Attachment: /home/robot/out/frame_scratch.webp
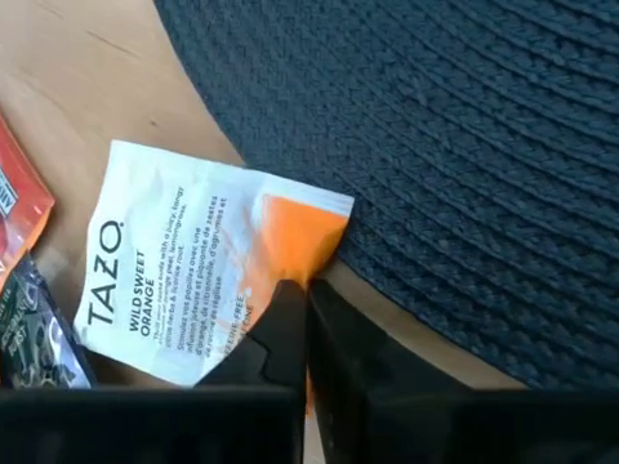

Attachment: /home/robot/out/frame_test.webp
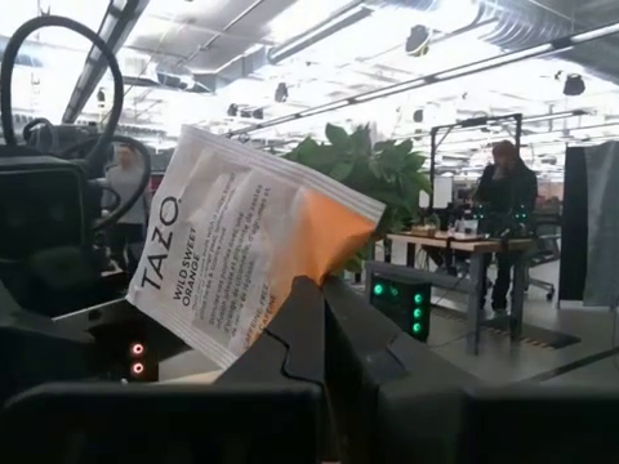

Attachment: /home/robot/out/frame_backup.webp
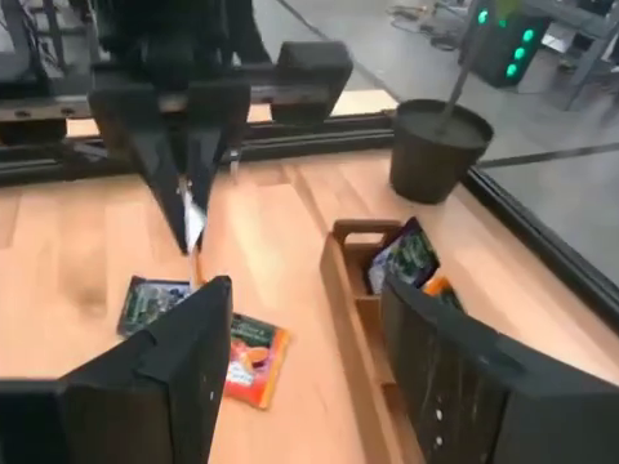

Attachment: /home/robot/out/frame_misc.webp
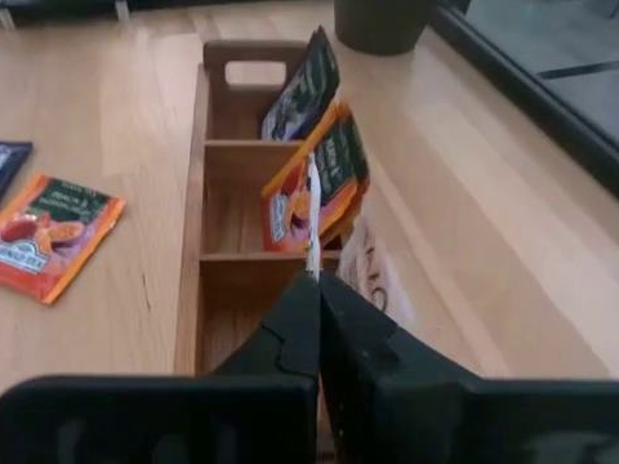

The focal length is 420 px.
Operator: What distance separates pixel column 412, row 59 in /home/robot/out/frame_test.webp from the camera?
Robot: About 440cm.
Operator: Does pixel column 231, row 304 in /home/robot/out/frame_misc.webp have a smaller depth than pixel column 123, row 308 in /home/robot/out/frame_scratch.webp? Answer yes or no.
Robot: No.
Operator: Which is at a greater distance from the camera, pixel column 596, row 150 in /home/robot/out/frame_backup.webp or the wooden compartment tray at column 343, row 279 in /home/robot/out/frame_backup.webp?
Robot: Pixel column 596, row 150 in /home/robot/out/frame_backup.webp.
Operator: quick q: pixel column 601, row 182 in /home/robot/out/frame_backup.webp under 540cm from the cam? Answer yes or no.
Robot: Yes.
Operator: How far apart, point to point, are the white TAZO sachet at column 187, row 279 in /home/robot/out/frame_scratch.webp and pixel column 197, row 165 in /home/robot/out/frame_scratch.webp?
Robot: About 3cm.
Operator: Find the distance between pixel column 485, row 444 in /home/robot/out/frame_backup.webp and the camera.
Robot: About 7cm.
